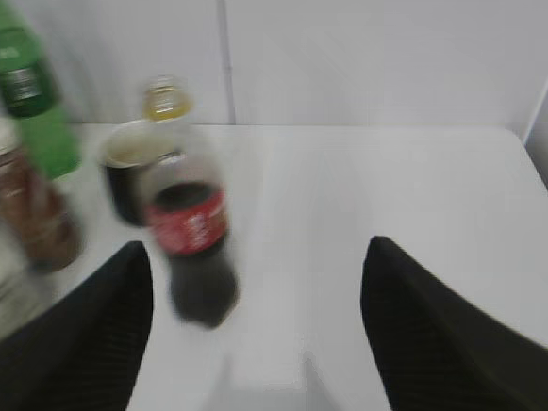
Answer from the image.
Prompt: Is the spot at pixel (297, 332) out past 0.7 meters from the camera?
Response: No.

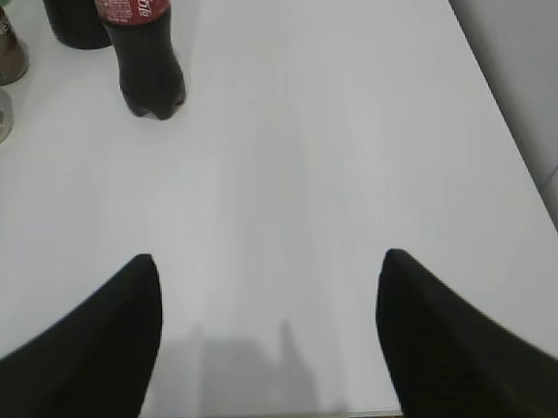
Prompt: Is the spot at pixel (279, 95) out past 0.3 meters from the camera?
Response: Yes.

